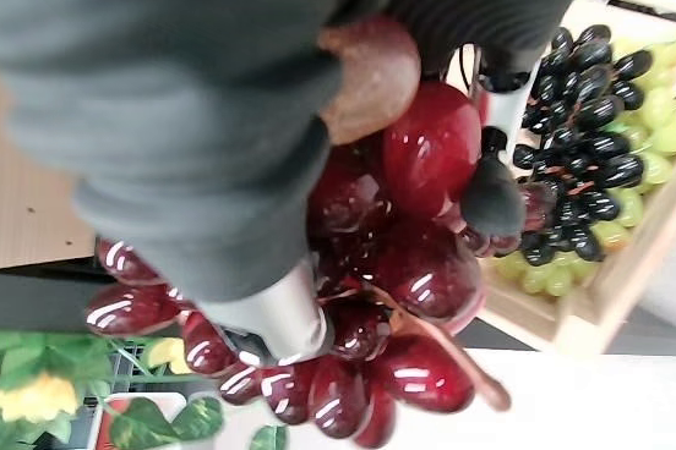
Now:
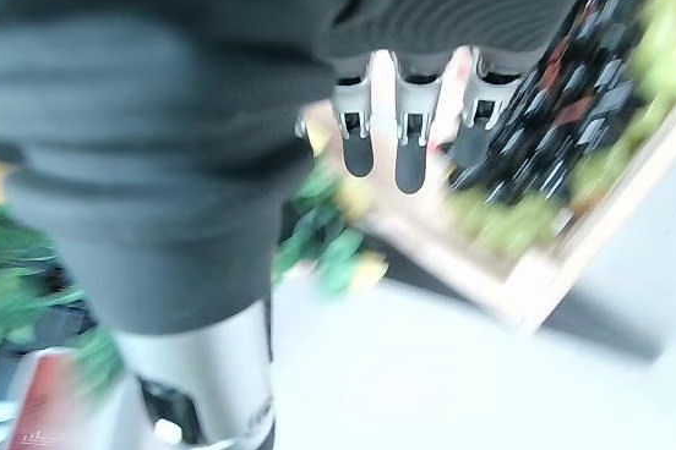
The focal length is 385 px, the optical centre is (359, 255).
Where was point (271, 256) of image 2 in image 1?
moved
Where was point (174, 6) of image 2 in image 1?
on the gripper
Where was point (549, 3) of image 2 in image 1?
on the gripper
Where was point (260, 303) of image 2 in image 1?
on the gripper
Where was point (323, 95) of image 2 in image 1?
on the gripper
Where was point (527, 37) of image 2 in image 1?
on the gripper
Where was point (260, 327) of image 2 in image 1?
on the gripper
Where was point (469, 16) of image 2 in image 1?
on the gripper
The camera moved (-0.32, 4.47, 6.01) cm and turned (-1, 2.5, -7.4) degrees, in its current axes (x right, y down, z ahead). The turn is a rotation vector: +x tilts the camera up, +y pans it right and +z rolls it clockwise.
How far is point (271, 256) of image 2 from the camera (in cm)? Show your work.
In image 1: it moved, so can't triangulate
Depth by eye ≈ 7.4 cm
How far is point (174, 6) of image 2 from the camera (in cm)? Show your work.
In image 1: it moves with the camera, so can't triangulate
Depth by eye ≈ 4.2 cm
